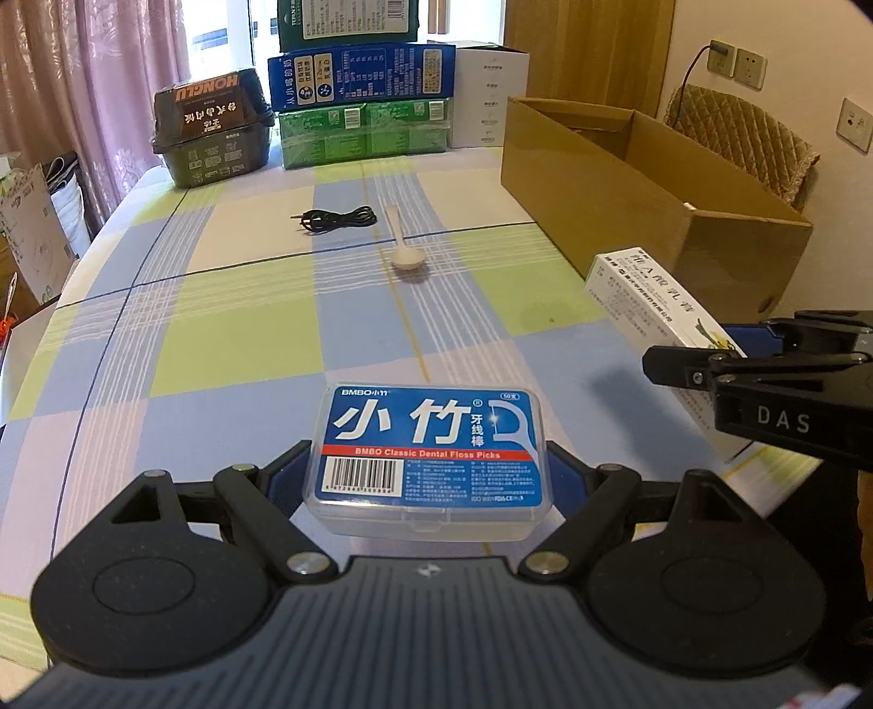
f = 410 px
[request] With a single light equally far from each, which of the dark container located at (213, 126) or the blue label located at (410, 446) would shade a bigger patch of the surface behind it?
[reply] the dark container
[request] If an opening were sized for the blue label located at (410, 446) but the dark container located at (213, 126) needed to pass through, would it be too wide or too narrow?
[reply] too narrow
